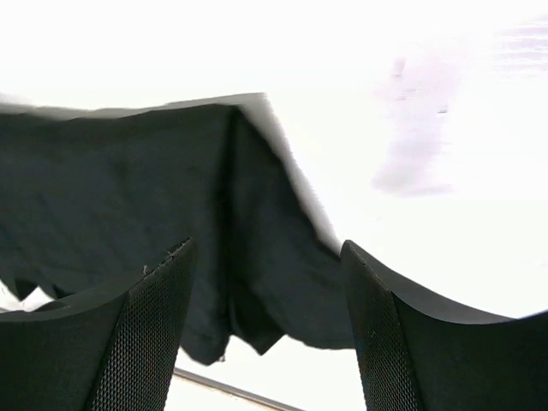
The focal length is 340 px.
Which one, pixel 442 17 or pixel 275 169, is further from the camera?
pixel 275 169

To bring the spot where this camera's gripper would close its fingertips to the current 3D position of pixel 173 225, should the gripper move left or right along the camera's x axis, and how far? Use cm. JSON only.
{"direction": "left", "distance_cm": 5.4}

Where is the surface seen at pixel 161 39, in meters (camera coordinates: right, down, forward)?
(-0.053, -0.072, 0.148)

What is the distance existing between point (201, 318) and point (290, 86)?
16.4cm

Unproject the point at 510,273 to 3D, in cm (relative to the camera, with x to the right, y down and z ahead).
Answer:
(10.8, 3.3, 15.6)

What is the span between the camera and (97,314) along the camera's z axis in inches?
2.75

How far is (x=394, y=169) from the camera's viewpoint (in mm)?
146

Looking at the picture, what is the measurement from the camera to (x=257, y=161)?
157 millimetres

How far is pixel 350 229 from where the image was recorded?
0.175 m

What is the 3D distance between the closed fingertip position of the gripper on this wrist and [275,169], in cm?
3.6

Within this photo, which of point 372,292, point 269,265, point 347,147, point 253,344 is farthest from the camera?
point 253,344

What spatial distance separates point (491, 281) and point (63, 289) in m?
0.322

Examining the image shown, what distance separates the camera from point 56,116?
0.204 m

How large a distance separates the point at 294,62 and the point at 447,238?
0.348 feet

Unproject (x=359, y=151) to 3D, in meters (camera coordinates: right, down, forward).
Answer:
(0.034, -0.023, 0.147)

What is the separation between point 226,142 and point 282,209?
0.046 m

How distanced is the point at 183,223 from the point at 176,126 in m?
0.055

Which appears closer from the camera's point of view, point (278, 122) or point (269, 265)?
point (278, 122)

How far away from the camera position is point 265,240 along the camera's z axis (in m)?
0.185

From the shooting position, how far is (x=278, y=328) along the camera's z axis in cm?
23.5

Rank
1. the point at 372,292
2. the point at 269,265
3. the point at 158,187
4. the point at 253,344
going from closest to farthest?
the point at 372,292
the point at 158,187
the point at 269,265
the point at 253,344

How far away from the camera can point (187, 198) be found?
0.553 ft

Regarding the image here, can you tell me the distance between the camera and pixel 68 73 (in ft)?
0.587

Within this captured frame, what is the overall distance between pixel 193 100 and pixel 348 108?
0.246 feet

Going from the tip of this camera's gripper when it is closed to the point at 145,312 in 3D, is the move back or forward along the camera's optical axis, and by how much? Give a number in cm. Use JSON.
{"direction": "back", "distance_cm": 5.6}

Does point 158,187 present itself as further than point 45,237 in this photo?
No

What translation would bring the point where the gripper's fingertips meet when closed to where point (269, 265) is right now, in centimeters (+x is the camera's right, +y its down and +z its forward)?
(-0.1, 1.7, 4.7)
